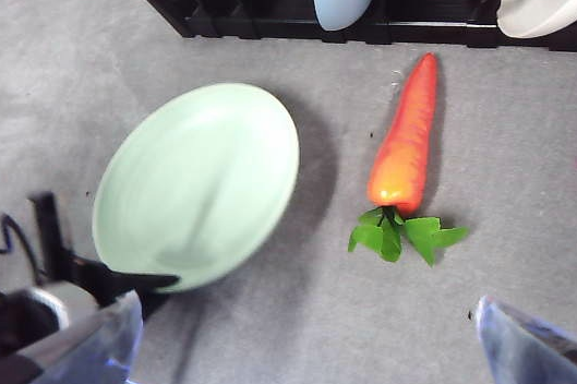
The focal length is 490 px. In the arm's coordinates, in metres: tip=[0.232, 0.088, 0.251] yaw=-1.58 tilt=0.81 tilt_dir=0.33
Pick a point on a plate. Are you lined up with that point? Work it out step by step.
Plate: at (201, 178)
Going straight down, the gripper lands at: (420, 373)
Offset right in the picture ≈ -0.183 m
Offset up in the picture ≈ 0.170 m
Picture right, in the arm's axes = (cos(yaw), sin(yaw)) = (cos(-1.58), sin(-1.58)) = (-0.009, -1.000)
Picture up, in the arm's axes = (-sin(yaw), cos(yaw)) = (1.000, -0.009)
Move = offset right × picture right + offset up × picture up = -0.183 × (-0.009, -1.000) + 0.170 × (1.000, -0.009) = (0.172, 0.181) m
Target = tip + move = (0.232, 0.088) + (0.172, 0.181) = (0.404, 0.269) m
Distance to move = √(0.172² + 0.181²) = 0.250 m
Lined up (within 0.02 m)? 0.250 ≥ 0.02, so no
